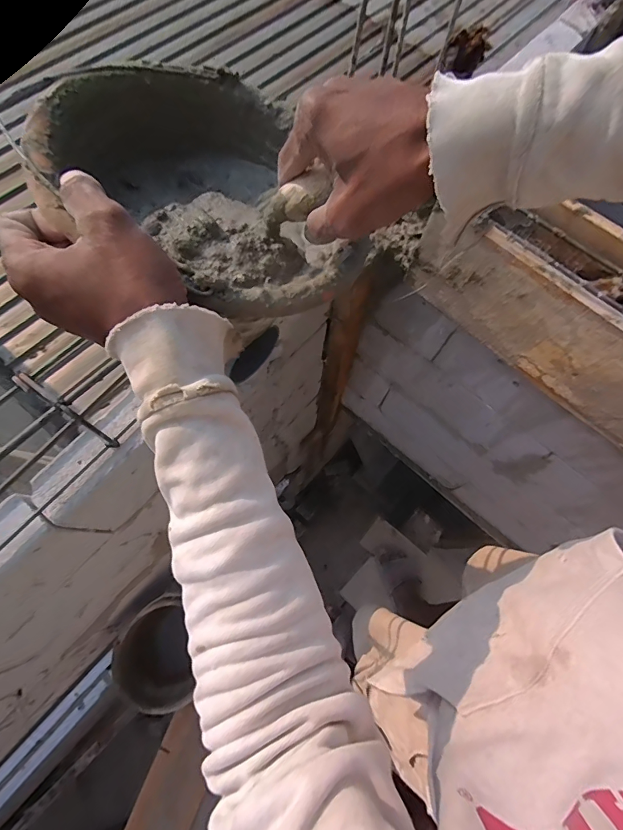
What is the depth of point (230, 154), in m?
0.283
